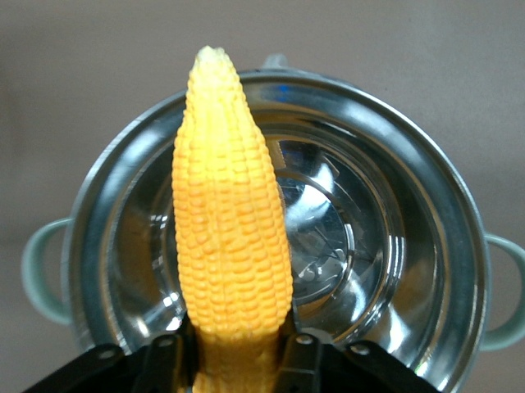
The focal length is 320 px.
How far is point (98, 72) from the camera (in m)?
0.31
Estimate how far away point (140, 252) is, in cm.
18.9
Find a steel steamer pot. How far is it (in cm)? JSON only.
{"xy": [389, 239], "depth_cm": 23.7}
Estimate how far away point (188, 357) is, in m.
0.12
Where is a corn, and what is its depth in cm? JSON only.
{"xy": [232, 241], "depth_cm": 11.5}
